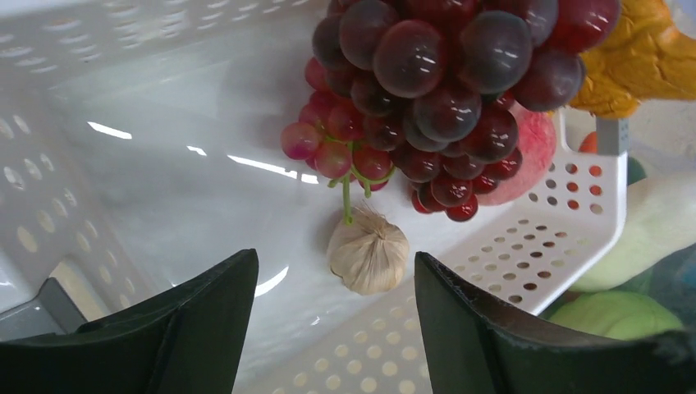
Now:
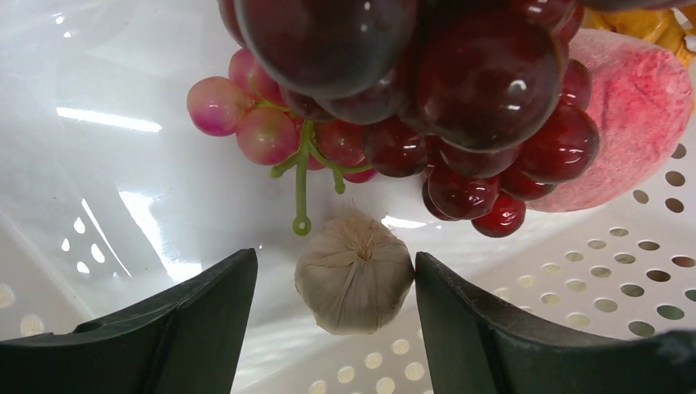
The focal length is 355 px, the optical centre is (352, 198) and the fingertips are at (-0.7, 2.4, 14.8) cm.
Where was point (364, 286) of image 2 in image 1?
[381, 259]
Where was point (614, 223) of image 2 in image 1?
[520, 216]
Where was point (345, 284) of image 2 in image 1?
[369, 257]
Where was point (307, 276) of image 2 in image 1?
[339, 255]
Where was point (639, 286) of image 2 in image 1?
[540, 252]
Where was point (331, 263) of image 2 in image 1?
[358, 244]
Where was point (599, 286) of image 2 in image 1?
[517, 256]
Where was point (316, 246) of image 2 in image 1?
[344, 234]
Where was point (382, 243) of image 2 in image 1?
[390, 228]
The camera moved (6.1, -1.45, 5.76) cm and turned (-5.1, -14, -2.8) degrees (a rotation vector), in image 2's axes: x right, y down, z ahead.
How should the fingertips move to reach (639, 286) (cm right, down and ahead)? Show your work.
In image 1: (540, 252)
Lens distortion: small
With the camera's turn undone = (540, 252) rotated by (5.1, 14, 2.8) degrees = (664, 240)
Shift in y = 240 − 286 = -46 px
Pixels from centre = 240 − 198 = 42 px
Depth = (focal length × move down − pixels from centre × move ahead) ÷ shift = (355 × (-1.45) − 42 × 5.76) ÷ (-46) = (-514.75 − 241.92) ÷ (-46) = -756.67 ÷ (-46) = 16.4 cm
Right of the camera ≈ 13.4 cm
Down from the camera ≈ 4.1 cm
Offset = (right, down, depth) − fingertips = (13.4, 4.1, 16.4) − (-0.7, 2.4, 14.8) = (14.1, 1.7, 1.6) cm
Would the fingertips close on that exact spot? no
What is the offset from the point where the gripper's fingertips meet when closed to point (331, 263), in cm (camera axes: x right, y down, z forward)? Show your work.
In image 1: (358, 244)
Lens distortion: small
With the camera's turn undone = (358, 244) rotated by (5.1, 14, 2.8) degrees = (445, 215)
Shift in x = 445 − 331 = 114 px
Pixels from centre = 445 − 352 = 93 px
Depth = (focal length × move right − pixels from centre × move ahead) ÷ shift = (355 × 6.1 − 93 × 5.76) ÷ 114 = (2165.5 − 535.68) ÷ 114 = 1629.82 ÷ 114 = 14.3 cm
Right of the camera = (x − centre x) × depth ÷ focal length = (331 − 352) × 14.3 ÷ 355 = -0.8 cm
Down from the camera = (y − centre y) × depth ÷ focal length = (263 − 198) × 14.3 ÷ 355 = 2.6 cm
Offset = (right, down, depth) − fingertips = (-0.8, 2.6, 14.3) − (-0.7, 2.4, 14.8) = (-0.1, 0.2, -0.5) cm
Would the fingertips close on that exact spot? yes
